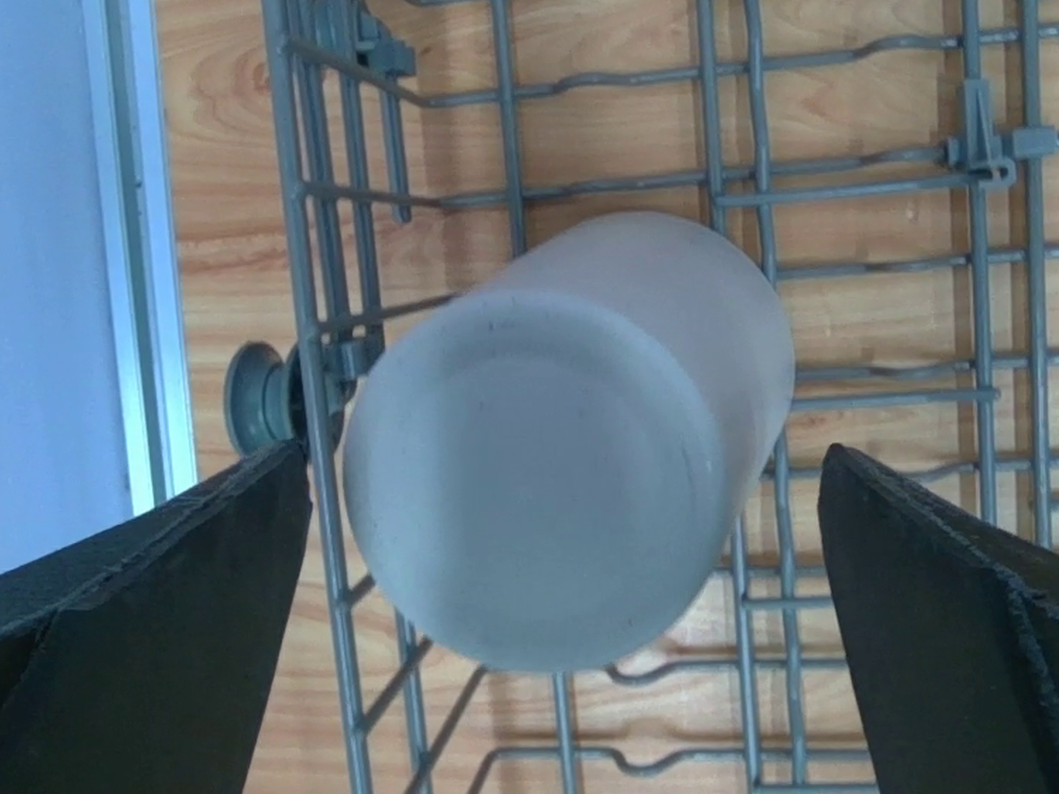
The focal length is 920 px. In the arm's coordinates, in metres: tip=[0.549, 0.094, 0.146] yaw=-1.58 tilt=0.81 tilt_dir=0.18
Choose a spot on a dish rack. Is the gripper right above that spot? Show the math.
Dish rack: pixel (790, 789)
Going straight down, the gripper lands at: (563, 467)
Error right in the image ≈ 0.046 m
Error up in the image ≈ -0.125 m
Image right, in the arm's axes = (cos(yaw), sin(yaw)) = (cos(-1.58), sin(-1.58)) = (-0.009, -1.000)
Image up, in the arm's axes = (-sin(yaw), cos(yaw)) = (1.000, -0.009)
Move = error right × image right + error up × image up = 0.046 × (-0.009, -1.000) + (-0.125) × (1.000, -0.009) = (-0.125, -0.045) m
New position = tip + move = (0.549, 0.094) + (-0.125, -0.045) = (0.424, 0.049) m
Length of the move = √((-0.125)² + (-0.045)²) = 0.133 m
Lined up (within 0.02 m)? 0.133 ≥ 0.02, so no
